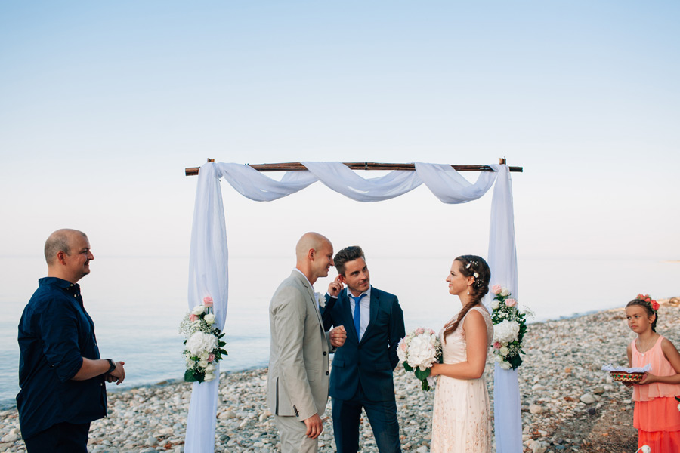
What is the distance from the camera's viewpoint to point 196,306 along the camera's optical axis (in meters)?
5.10

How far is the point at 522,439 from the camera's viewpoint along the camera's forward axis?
600 cm

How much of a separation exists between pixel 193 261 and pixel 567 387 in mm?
6844

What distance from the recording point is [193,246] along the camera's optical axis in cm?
533

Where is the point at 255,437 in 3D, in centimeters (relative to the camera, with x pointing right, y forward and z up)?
(-120, 696, -299)

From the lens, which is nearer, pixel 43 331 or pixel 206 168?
pixel 43 331

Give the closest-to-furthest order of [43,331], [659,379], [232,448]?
[43,331]
[659,379]
[232,448]

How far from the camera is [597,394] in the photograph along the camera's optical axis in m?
7.88

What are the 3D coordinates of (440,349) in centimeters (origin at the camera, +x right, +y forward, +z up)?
(82, 400, -101)

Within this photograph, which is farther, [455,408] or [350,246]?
[350,246]

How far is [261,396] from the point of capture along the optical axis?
31.7 ft

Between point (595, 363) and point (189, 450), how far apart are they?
851 cm

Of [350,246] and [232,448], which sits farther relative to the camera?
[232,448]

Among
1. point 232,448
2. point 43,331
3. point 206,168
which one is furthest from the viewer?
point 232,448

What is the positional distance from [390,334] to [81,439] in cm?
276

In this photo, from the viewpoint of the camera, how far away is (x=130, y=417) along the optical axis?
8.54 m

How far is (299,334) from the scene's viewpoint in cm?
362

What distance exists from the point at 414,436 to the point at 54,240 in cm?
519

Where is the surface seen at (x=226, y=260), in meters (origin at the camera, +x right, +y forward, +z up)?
(-1.25, 5.40, -0.38)

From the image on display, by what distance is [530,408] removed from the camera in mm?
7480

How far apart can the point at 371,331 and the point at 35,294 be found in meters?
2.82

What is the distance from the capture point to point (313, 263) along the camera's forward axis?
4.03 m

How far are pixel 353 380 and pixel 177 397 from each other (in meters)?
6.74
